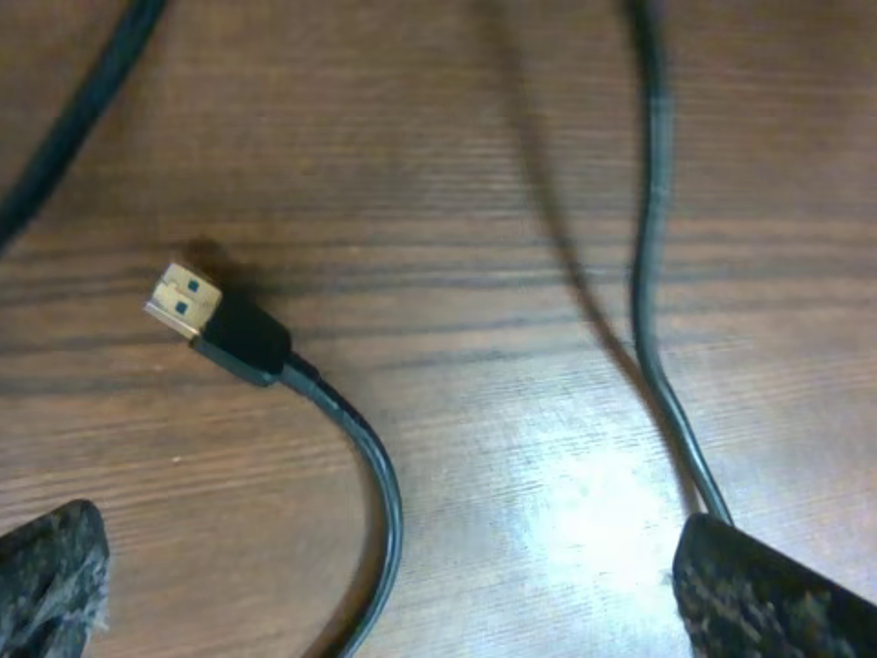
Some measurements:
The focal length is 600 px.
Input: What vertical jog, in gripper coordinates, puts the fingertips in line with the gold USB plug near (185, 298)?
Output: up 22 millimeters
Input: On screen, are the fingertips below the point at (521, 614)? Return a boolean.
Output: false
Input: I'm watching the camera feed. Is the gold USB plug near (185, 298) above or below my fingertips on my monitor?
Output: above
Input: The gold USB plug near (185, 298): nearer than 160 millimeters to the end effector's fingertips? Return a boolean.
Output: true
